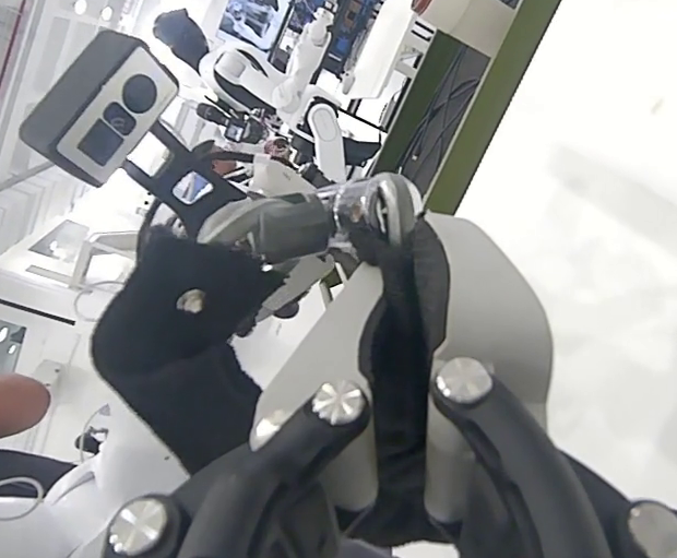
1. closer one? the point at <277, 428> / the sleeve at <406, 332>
point at <277, 428>
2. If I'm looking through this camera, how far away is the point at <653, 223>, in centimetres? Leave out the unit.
30.3
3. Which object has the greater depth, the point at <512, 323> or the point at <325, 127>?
point at <325, 127>
